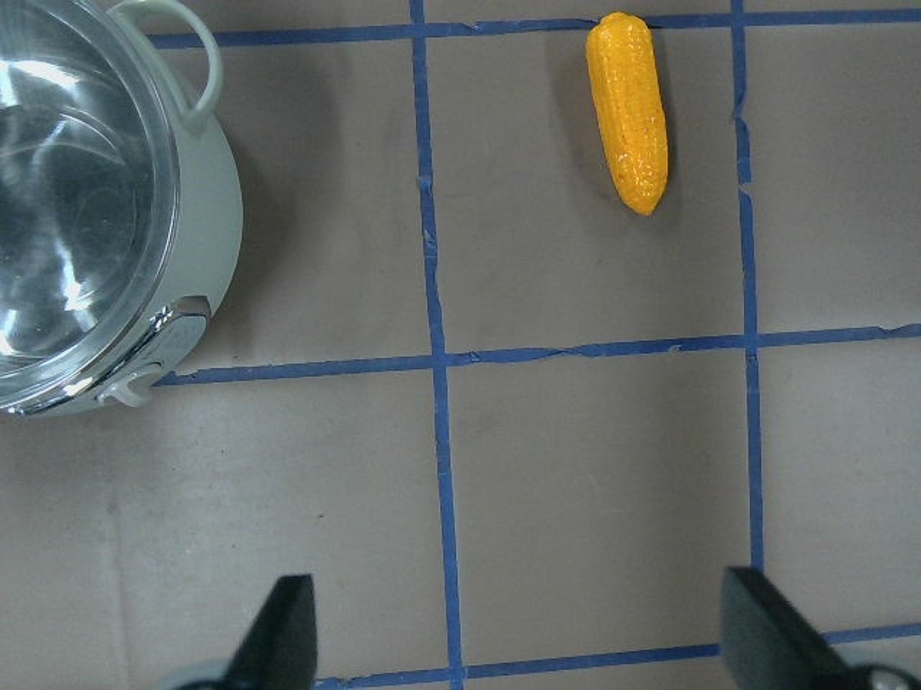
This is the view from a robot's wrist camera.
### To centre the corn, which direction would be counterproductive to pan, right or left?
left

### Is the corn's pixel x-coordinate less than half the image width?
no

